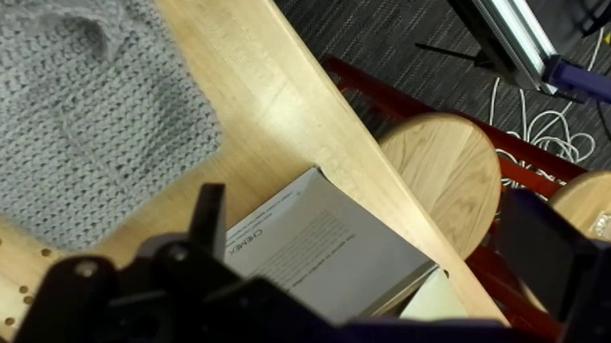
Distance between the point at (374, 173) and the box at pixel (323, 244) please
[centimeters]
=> About 10.1 cm.
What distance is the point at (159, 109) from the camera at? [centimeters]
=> About 29.8 cm.
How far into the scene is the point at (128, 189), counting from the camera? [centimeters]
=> About 30.8 cm.
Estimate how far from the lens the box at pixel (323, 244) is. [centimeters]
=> About 33.8 cm.
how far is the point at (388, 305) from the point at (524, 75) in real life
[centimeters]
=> About 30.3 cm.
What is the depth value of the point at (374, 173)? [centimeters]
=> About 41.6 cm.
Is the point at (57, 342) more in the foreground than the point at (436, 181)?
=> Yes.
